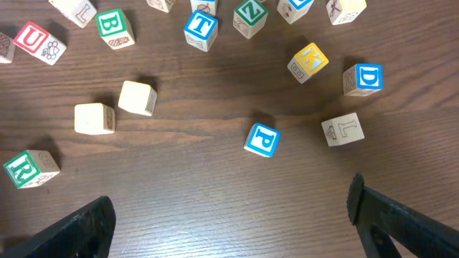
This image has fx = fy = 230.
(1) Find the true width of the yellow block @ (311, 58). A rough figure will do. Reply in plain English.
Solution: To grasp the yellow block @ (311, 58), the gripper must open about 3 centimeters.
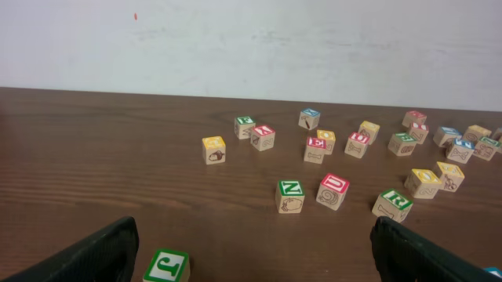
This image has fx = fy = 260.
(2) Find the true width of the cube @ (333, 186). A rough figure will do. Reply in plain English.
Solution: To grasp the cube @ (333, 186), the gripper must open about 3 centimeters.
